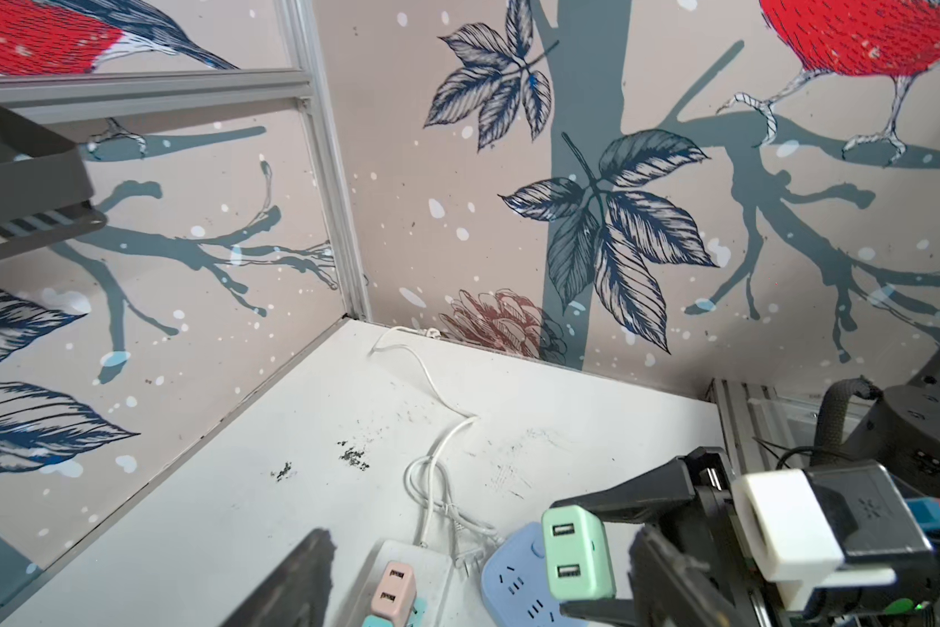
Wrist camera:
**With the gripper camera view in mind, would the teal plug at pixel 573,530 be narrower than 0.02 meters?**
no

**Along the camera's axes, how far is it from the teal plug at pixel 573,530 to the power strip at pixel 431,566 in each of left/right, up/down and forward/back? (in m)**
left: 0.098 meters, down: 0.125 meters, forward: 0.182 meters

